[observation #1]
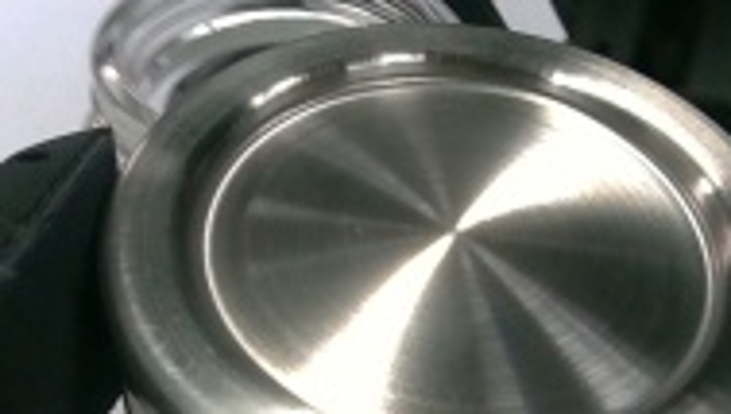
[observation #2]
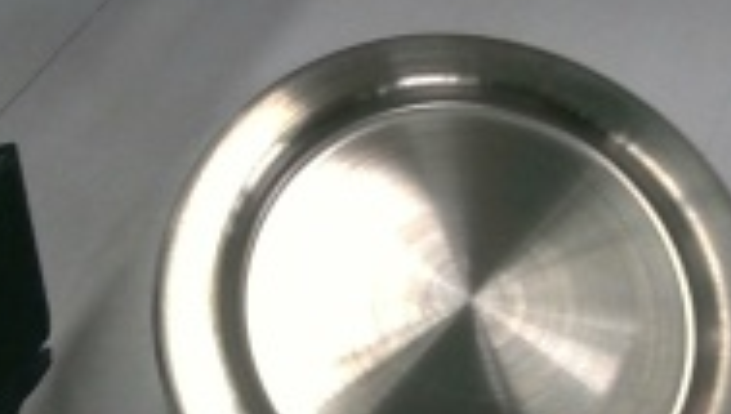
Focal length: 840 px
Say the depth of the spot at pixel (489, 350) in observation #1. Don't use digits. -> eight centimetres
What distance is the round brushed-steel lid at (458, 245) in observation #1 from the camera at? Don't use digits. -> nine centimetres
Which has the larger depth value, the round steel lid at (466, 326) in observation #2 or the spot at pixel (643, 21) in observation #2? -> the spot at pixel (643, 21) in observation #2
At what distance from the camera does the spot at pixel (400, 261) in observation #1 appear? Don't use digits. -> nine centimetres
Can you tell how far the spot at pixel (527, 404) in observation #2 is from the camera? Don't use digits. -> nine centimetres
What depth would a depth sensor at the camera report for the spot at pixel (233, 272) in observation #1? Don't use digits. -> nine centimetres
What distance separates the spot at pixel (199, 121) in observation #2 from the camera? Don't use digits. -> twelve centimetres
